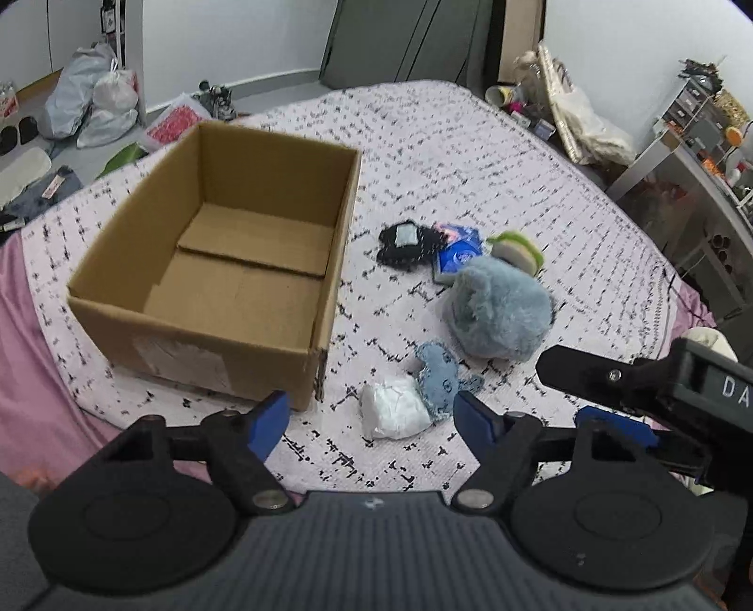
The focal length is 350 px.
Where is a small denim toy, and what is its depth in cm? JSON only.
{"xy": [437, 376], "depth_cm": 24.2}
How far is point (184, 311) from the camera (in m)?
0.247
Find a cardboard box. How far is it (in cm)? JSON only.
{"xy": [226, 262], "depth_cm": 28.3}
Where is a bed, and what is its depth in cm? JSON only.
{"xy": [470, 155], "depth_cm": 49.0}
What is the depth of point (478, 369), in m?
0.283
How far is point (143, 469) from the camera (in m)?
0.059
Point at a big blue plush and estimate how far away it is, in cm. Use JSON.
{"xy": [498, 309], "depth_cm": 23.8}
